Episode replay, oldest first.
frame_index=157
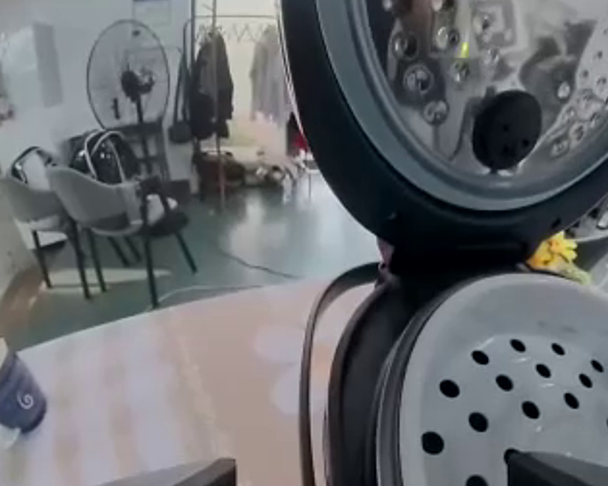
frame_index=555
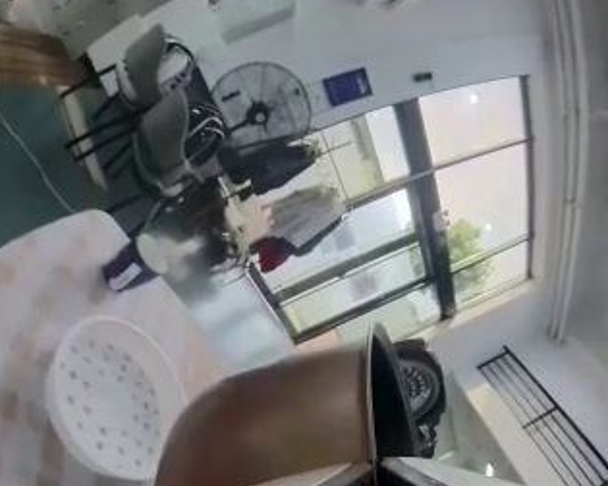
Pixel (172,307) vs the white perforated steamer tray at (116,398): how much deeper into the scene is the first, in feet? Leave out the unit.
0.8
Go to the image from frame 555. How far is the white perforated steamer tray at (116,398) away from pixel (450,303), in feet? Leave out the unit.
16.2
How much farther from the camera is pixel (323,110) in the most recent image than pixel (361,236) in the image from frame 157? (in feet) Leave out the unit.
2.5
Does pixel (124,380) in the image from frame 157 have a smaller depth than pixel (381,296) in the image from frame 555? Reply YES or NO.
YES
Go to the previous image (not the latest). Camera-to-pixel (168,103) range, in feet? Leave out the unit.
8.1
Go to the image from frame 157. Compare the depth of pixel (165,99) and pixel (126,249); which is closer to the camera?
pixel (126,249)
